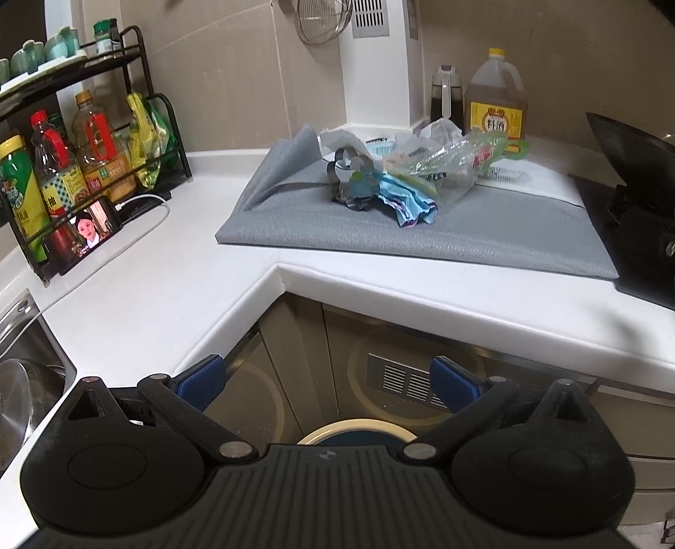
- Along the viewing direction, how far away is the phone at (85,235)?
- approx. 18.4 inches
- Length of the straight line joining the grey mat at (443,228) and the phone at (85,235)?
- approx. 24.9 inches
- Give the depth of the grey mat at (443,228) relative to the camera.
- approx. 14.4 inches
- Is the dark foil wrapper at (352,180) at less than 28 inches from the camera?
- yep
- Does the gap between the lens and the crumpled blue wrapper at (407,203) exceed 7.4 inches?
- yep
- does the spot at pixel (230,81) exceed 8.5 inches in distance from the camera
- yep
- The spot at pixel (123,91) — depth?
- approx. 23.1 inches
